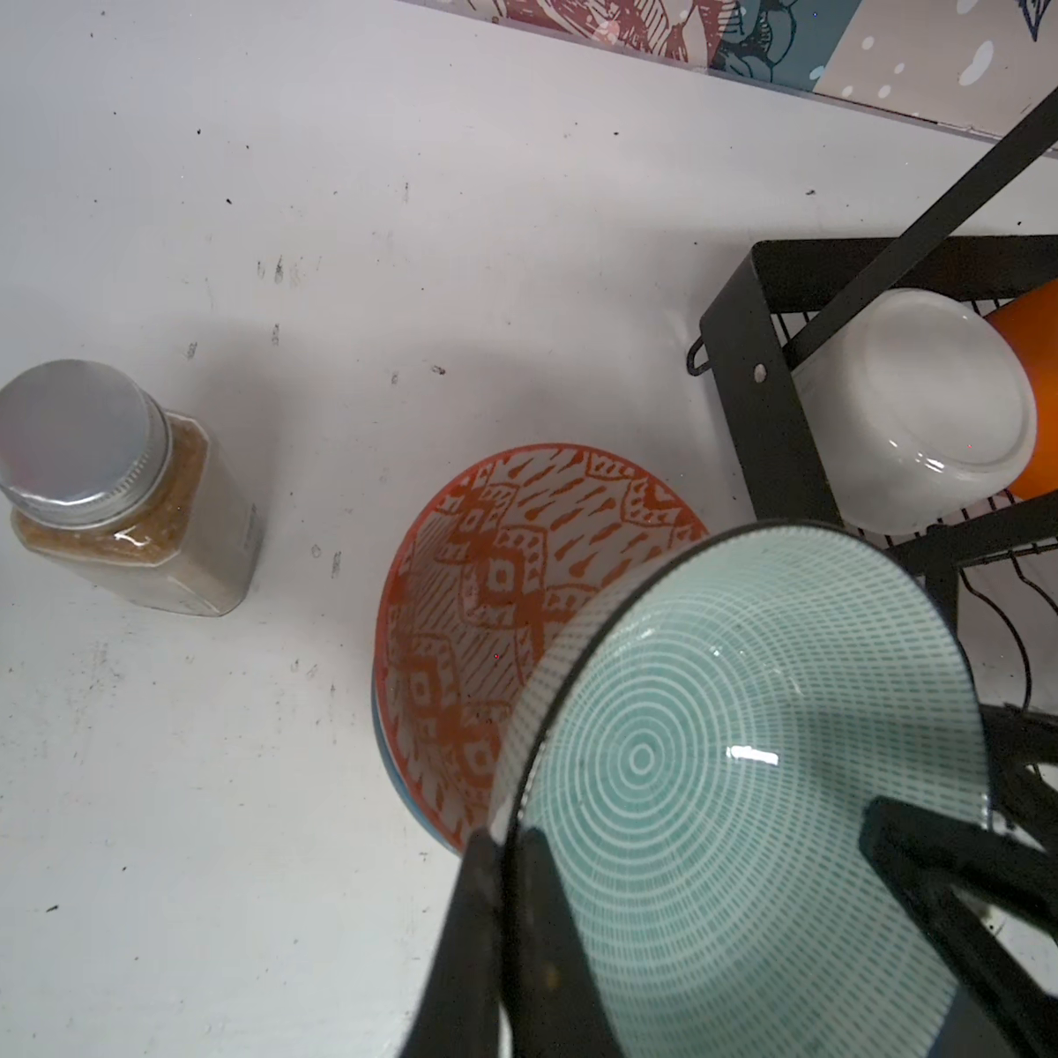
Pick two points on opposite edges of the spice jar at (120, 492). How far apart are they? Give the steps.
Real size ≈ 5.7 cm
Opposite edges: (79, 573), (163, 409)
Size in pixels = √((163 − 79)² + (573 − 409)²) = 184 px
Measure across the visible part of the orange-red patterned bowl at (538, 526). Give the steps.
Real size ≈ 10.7 cm
Opposite edges: (387, 754), (616, 456)
Size in pixels = √((616 − 387)² + (754 − 456)²) = 376 px
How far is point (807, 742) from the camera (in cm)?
14.9
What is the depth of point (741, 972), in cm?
13.7
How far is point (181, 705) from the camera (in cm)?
24.5
